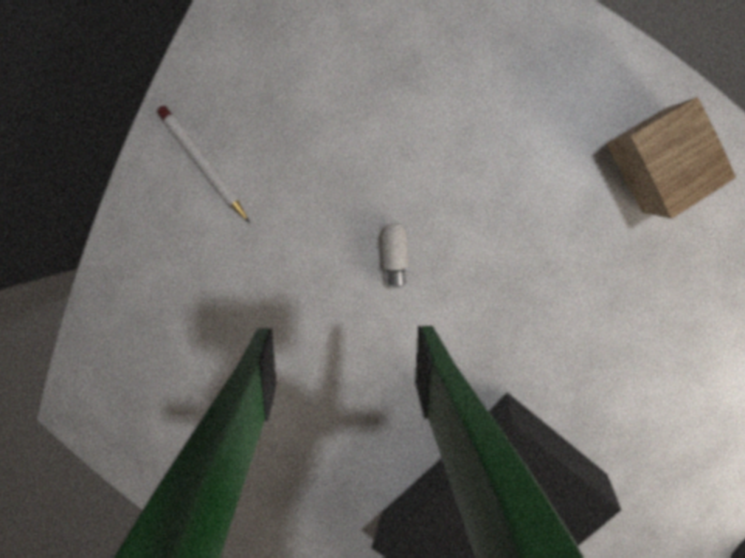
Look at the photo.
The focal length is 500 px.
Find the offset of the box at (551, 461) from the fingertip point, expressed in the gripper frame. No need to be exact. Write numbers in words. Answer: Right six inches, down six inches, forward five inches
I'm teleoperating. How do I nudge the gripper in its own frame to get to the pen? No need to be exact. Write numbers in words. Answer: Left five inches, up two inches, forward ten inches
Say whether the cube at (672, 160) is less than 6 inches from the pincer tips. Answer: No
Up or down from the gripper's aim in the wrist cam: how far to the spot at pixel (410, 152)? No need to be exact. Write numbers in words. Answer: Up two inches
